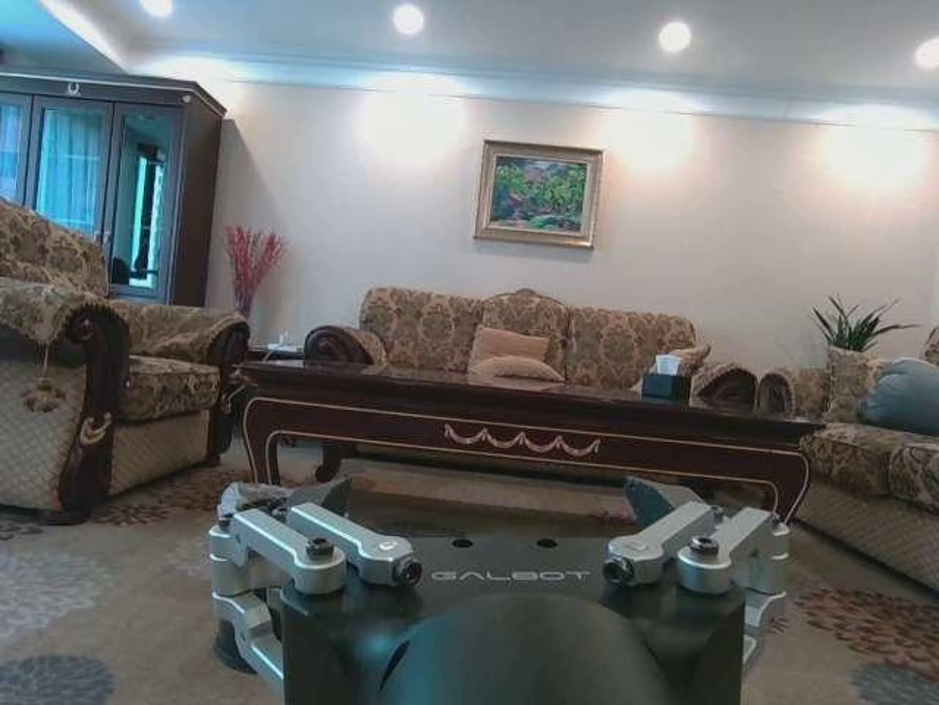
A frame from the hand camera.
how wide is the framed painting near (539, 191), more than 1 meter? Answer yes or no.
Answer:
No.
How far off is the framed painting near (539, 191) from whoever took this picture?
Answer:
3.81 meters.
